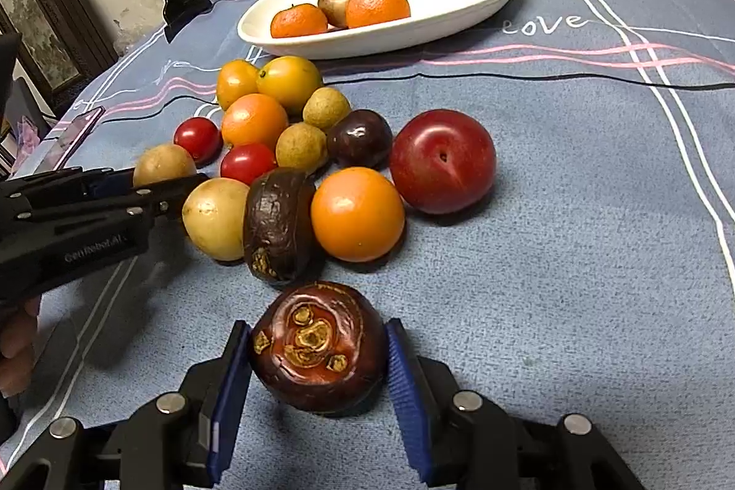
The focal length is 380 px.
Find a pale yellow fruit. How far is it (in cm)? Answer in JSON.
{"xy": [213, 211], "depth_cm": 15.8}
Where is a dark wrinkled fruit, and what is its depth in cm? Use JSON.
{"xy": [319, 342], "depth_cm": 10.6}
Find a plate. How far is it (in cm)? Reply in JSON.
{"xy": [436, 13], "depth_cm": 19.1}
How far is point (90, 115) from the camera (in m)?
0.416
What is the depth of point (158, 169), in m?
0.190
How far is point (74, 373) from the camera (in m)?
0.168
